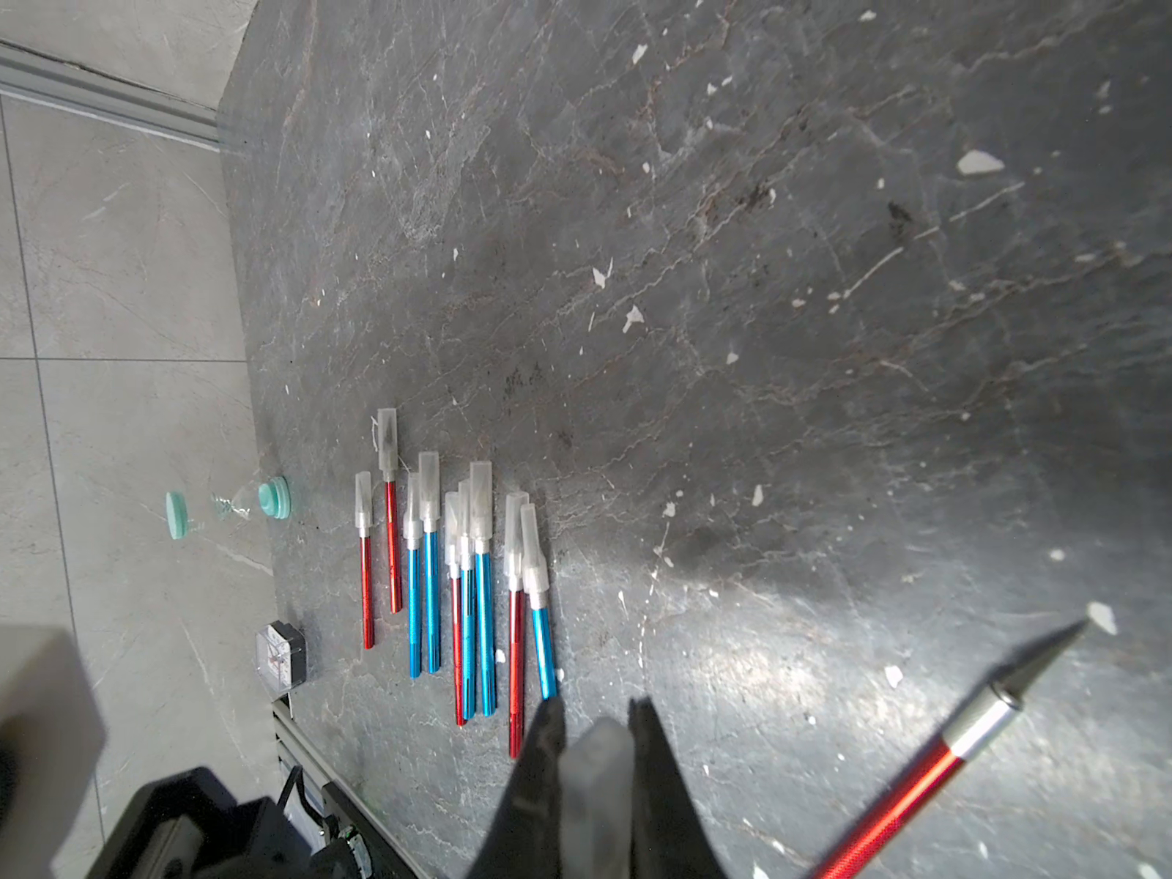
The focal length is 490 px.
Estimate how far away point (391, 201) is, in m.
0.319
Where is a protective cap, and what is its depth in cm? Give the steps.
Location: (429, 462)
Edges: (428, 452), (431, 530)
Apparent size = sqrt((431 - 428)**2 + (530 - 452)**2) = 78 px
Physical size ~ 4.6 cm
Depth = focal length * physical size / apparent size = 490 * 4.6 / 78 = 28.9 cm
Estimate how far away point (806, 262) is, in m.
0.152
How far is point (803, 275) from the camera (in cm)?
15.3
